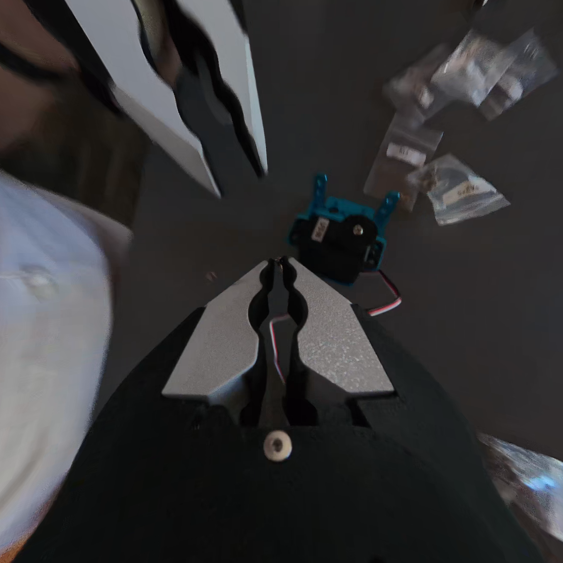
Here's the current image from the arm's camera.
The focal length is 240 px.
The 3D distance between the surface at <253, 514> and the surface at <444, 215> comes to 19.4 centimetres.
Between the surface at <129, 41> and the surface at <49, 327>, the one closer to the camera is the surface at <129, 41>.
As the crow flies, the surface at <473, 369> to the surface at <56, 372> is 28.7 centimetres.
A straight line from the surface at <49, 327> to the surface at <67, 15> would be 17.2 centimetres long.
